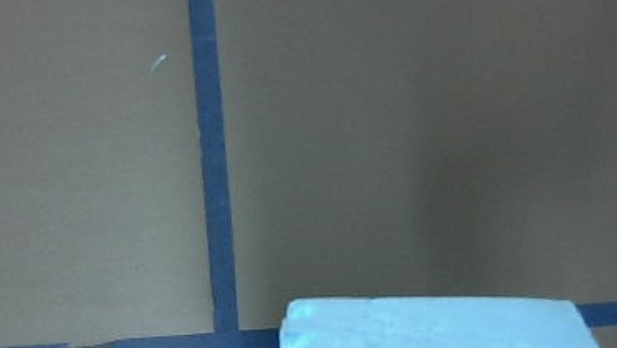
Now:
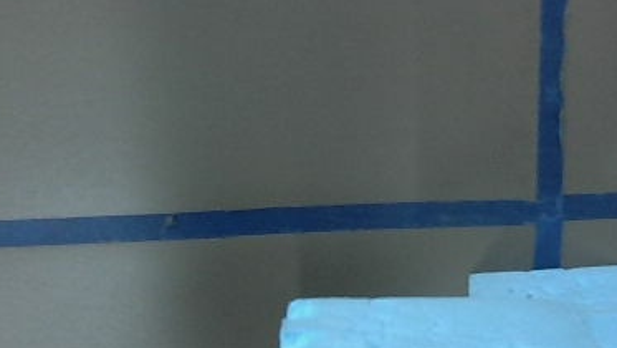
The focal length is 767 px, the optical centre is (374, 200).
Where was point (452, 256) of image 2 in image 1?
out of view
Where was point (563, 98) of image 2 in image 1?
out of view
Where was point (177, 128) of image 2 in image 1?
[483, 237]
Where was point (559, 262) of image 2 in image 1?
out of view
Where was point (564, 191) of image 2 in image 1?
out of view
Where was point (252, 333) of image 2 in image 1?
out of view
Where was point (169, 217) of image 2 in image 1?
hidden
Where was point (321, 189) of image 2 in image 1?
[612, 287]
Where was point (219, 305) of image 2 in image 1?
out of view
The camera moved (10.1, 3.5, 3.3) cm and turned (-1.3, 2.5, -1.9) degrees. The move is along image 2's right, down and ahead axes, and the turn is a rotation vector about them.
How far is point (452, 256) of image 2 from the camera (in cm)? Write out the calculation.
Match in image 1: out of view, so can't triangulate
Estimated depth ≈ 28.7 cm
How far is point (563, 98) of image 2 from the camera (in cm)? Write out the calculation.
Match in image 1: out of view, so can't triangulate
Estimated depth ≈ 28.1 cm
